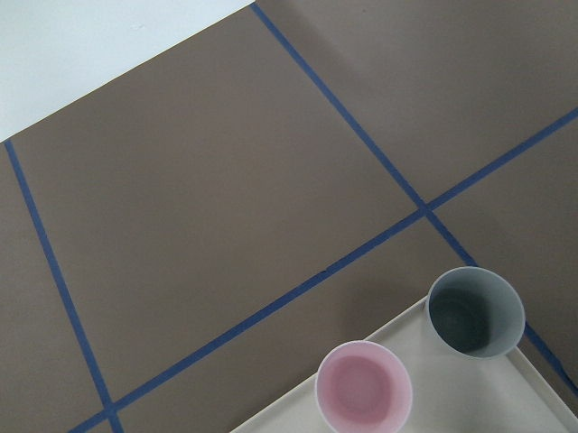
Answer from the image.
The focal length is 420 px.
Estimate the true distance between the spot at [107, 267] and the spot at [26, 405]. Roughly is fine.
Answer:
16 centimeters
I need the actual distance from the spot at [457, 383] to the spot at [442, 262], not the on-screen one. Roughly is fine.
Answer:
12 centimeters
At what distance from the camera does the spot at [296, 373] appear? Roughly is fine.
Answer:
42 centimeters
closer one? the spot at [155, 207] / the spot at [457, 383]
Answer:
the spot at [457, 383]
